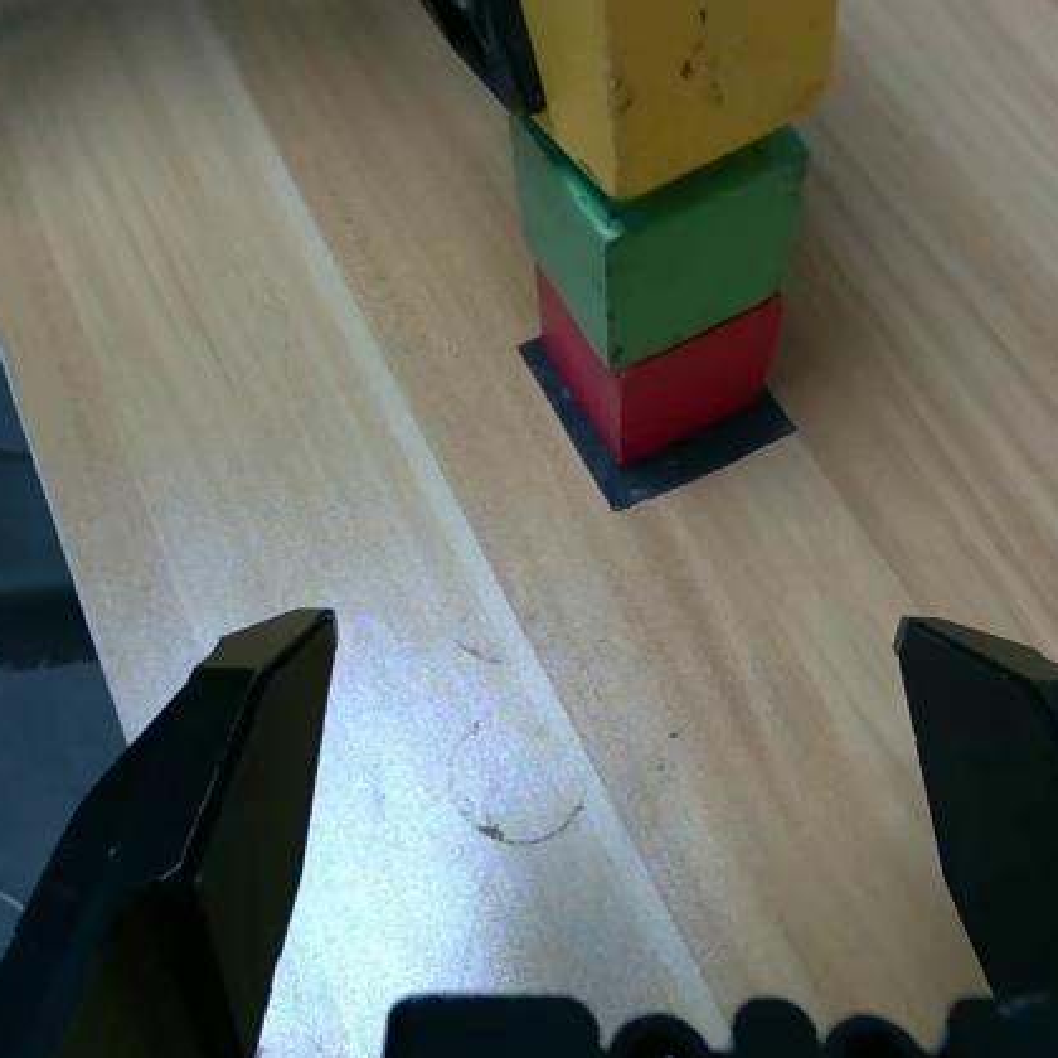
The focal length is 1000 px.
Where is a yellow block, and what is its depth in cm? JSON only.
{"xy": [661, 84], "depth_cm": 14.3}
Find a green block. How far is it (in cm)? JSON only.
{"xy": [651, 270], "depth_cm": 18.3}
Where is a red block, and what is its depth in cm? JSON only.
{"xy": [643, 409], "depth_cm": 22.2}
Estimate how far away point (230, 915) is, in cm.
8.8
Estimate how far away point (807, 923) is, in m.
0.198
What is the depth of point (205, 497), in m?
0.246
